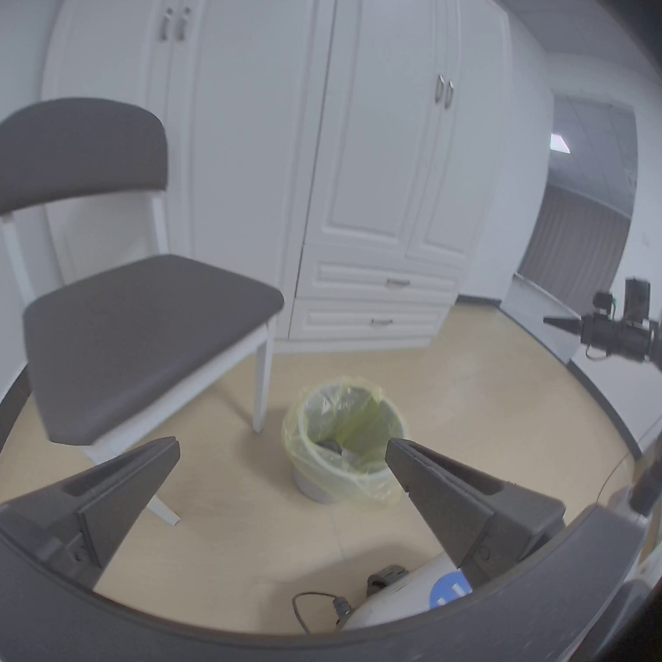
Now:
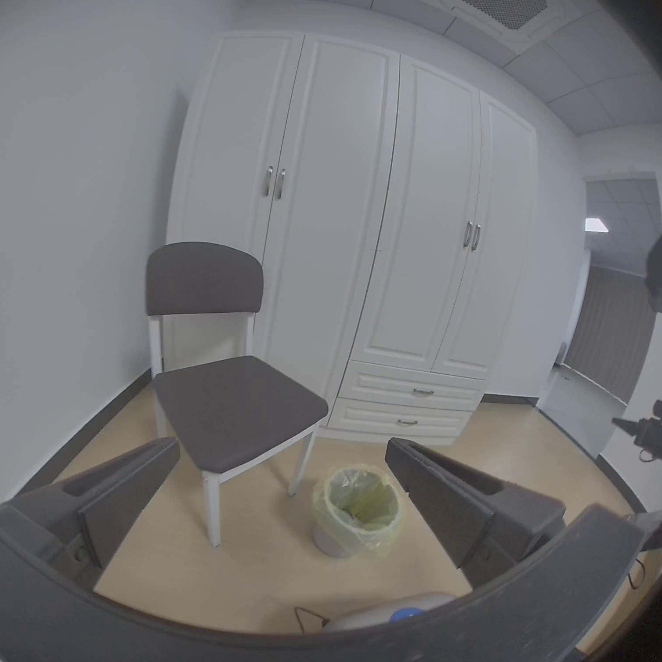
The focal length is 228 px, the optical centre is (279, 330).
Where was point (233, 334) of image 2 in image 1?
[143, 232]
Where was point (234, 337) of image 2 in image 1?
[145, 235]
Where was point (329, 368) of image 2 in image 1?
[278, 260]
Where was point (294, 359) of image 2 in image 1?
[230, 254]
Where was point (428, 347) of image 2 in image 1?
[401, 225]
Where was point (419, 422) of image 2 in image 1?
[394, 321]
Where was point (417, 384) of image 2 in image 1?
[391, 273]
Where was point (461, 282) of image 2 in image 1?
[434, 145]
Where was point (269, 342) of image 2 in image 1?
[193, 236]
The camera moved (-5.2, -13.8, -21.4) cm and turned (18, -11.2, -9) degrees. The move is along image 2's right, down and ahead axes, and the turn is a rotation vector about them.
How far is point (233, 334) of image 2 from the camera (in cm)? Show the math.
Same point in image 1: (143, 232)
Lens distortion: too large to triangulate
Depth ≈ 89.5 cm
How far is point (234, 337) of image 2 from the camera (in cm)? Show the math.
Same point in image 1: (145, 235)
Lens distortion: too large to triangulate
Depth ≈ 89.8 cm
